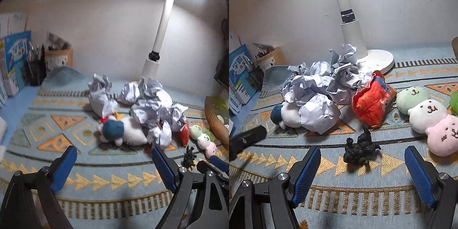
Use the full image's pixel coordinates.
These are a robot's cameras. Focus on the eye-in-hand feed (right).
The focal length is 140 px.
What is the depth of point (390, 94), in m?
0.20
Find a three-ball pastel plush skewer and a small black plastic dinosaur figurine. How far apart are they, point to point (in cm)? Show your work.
Three-ball pastel plush skewer: at (435, 116), depth ≈ 14.2 cm
Small black plastic dinosaur figurine: at (360, 150), depth ≈ 15.3 cm
Difference in the image plane ≈ 9.2 cm
Depth difference = 15.3 − 14.2 = 1.1 cm
Total distance = √(difference in the image plane² + depth difference²) = √(9.2² + 1.1²) = 9.3 cm
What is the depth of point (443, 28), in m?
0.31
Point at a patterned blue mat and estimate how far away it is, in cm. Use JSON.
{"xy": [383, 197], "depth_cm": 11.9}
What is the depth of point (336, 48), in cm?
39.8
